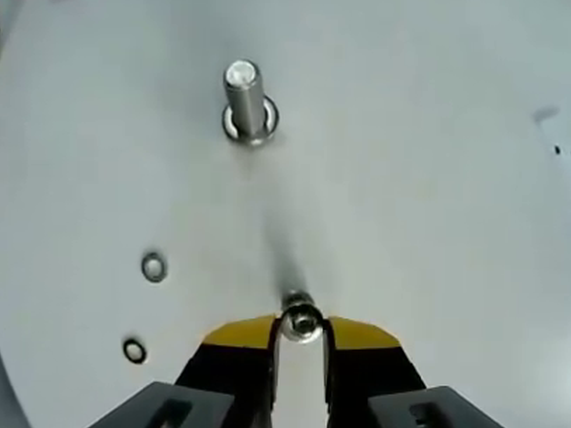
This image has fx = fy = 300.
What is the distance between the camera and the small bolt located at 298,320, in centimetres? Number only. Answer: 13.2
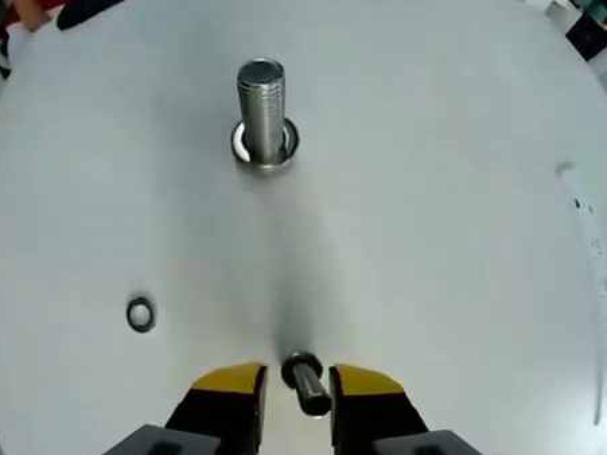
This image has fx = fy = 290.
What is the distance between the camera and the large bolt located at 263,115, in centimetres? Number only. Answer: 11.3
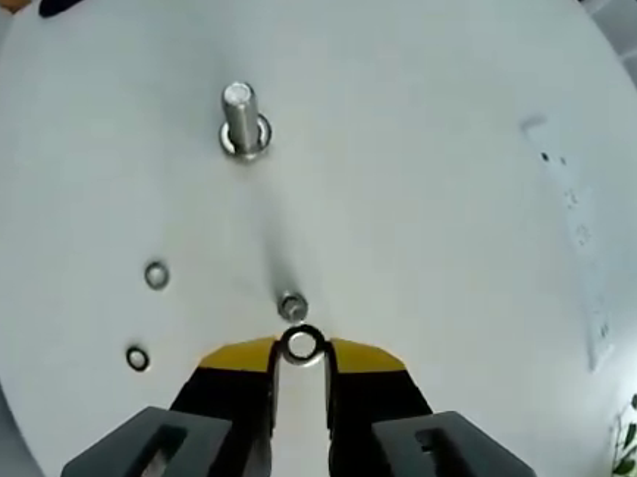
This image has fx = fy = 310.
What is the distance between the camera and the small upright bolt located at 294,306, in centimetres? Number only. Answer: 20.4
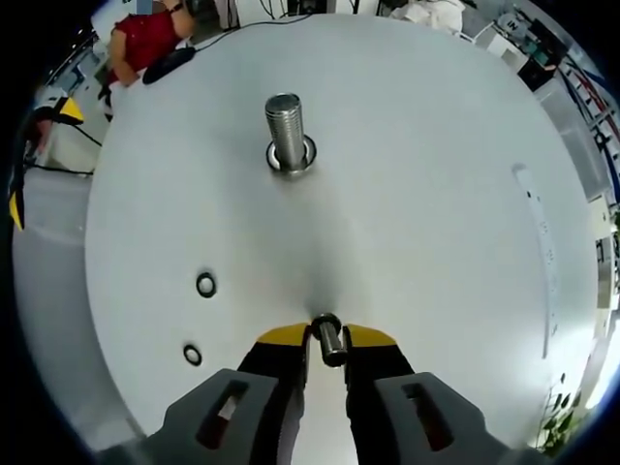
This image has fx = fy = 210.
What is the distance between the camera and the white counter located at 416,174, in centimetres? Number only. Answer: 15.6
